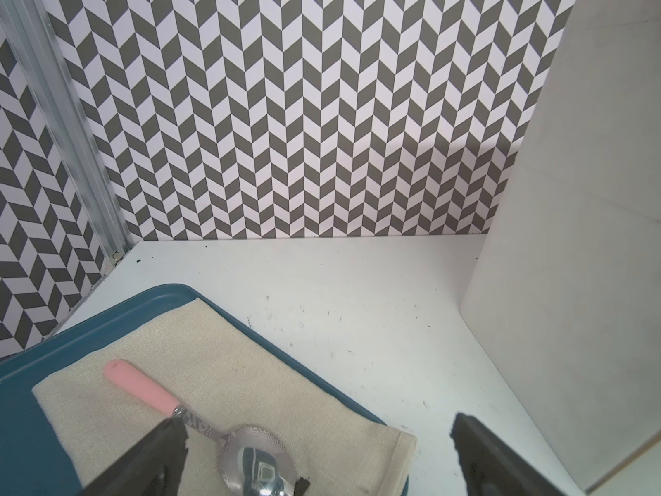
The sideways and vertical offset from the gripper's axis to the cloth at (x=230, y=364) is 0.069 m to the left and 0.098 m down.
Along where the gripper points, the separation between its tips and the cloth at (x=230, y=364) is 0.122 m.
